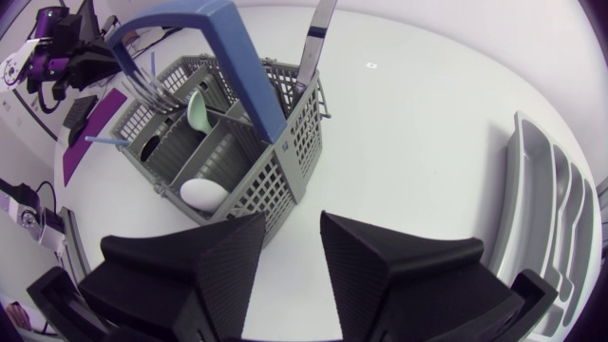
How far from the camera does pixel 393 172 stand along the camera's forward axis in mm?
239

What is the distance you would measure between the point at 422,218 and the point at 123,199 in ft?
1.472

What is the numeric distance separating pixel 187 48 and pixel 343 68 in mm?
507

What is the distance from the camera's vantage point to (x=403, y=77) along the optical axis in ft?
1.065

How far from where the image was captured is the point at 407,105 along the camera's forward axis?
29.0cm

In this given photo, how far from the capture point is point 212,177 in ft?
0.604

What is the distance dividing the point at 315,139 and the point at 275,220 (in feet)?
0.302

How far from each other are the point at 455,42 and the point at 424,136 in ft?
1.249

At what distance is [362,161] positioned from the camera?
0.255 metres

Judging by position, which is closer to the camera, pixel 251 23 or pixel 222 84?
pixel 222 84

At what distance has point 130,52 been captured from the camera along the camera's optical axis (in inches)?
31.68

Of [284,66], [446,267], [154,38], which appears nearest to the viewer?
[446,267]

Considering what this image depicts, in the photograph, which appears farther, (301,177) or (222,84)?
(222,84)

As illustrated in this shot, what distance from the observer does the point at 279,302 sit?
18.5 centimetres

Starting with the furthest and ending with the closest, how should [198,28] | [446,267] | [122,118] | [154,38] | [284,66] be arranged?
1. [154,38]
2. [122,118]
3. [284,66]
4. [198,28]
5. [446,267]

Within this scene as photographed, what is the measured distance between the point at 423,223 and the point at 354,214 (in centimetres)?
8.0

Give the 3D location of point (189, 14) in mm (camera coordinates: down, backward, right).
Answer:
(-67, -74, -49)

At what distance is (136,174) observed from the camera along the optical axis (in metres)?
0.313

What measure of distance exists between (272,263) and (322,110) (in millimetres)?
216

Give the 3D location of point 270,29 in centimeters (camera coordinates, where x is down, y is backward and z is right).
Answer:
(-34.8, -50.1, -6.7)

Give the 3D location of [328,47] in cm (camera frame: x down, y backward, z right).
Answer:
(-23.7, -40.6, 6.9)

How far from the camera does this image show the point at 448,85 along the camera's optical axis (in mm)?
302

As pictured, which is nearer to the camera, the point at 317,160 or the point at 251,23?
the point at 317,160
